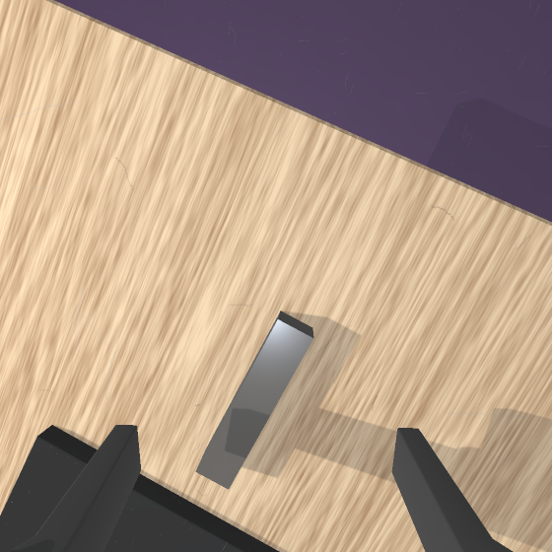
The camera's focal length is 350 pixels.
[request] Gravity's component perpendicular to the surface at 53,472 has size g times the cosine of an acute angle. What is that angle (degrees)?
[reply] 0 degrees
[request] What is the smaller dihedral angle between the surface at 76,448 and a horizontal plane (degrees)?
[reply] 90 degrees
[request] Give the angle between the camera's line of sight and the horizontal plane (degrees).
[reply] 81 degrees
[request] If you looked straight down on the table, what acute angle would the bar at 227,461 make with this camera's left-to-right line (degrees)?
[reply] 62 degrees
